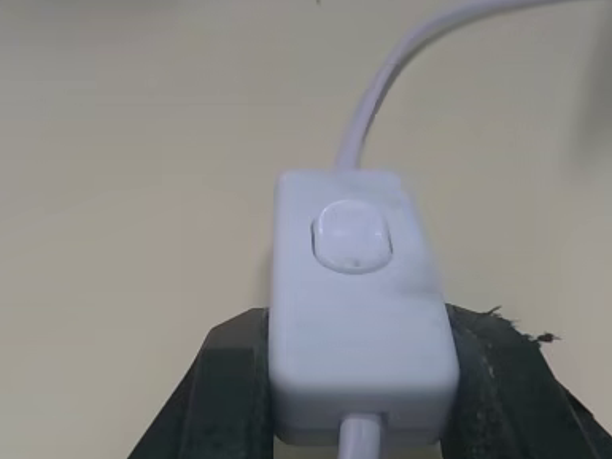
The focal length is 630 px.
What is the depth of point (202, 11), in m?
0.232
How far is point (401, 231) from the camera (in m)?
0.093
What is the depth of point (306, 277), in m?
0.086
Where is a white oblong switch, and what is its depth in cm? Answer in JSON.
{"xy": [350, 227], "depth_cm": 9.1}
